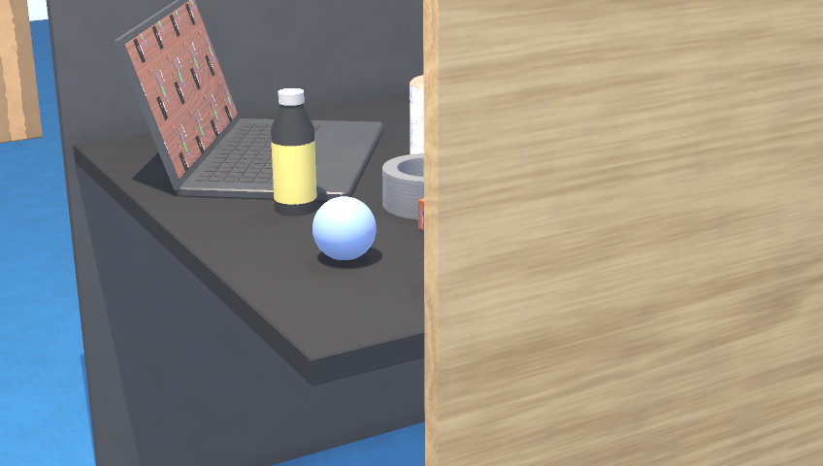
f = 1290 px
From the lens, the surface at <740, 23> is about 0.98 meters away.
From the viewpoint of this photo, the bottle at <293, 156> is 1.51 meters away.
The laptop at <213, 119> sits 1.78 meters from the camera.
